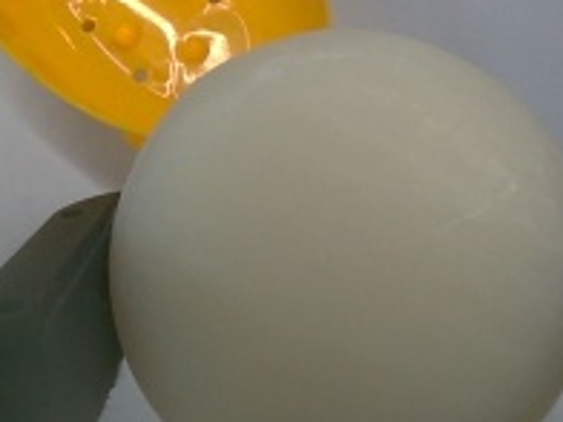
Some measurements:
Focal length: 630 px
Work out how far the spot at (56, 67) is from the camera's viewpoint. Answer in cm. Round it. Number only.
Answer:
16
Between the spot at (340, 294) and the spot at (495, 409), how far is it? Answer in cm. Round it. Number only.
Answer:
2
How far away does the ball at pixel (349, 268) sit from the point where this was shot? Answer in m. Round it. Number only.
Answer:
0.07
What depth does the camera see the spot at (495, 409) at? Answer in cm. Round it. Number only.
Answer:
7
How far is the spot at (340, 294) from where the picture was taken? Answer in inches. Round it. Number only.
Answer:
3
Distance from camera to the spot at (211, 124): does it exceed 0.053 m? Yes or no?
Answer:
Yes
